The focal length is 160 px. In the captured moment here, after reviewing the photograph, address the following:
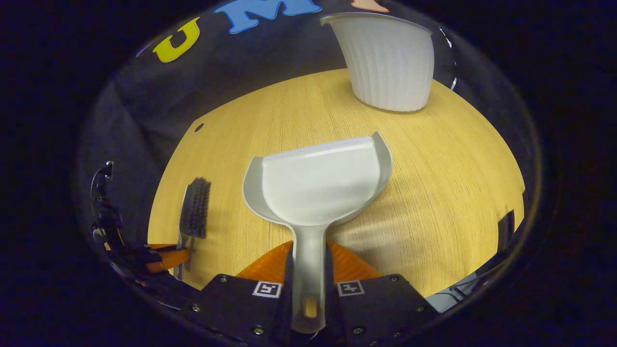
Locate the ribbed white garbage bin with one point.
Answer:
[390, 60]

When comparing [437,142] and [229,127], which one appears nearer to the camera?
[437,142]

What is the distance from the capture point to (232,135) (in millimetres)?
346

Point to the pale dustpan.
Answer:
(318, 185)

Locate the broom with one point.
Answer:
[195,207]

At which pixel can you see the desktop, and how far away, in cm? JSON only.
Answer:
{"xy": [434, 183], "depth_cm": 16.5}

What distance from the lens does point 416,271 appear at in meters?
0.116

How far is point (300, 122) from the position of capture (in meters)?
0.301

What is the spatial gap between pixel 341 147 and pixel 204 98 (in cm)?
66.1

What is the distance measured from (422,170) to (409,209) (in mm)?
73

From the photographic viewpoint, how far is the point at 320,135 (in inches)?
10.53

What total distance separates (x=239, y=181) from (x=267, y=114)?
0.690 ft

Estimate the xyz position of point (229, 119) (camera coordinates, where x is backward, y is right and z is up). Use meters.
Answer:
(-0.407, -0.253, 0.208)

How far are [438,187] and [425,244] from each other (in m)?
0.091

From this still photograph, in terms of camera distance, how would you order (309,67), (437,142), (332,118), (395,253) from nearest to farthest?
(395,253), (437,142), (332,118), (309,67)

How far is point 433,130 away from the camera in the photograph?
8.14 inches

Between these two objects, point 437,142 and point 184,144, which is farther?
point 184,144

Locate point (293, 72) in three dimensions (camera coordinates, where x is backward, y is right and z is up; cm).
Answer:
(-45.1, -6.0, 44.8)

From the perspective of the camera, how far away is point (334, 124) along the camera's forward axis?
0.274m

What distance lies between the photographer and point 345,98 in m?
0.315

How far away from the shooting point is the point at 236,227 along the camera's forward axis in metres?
0.206
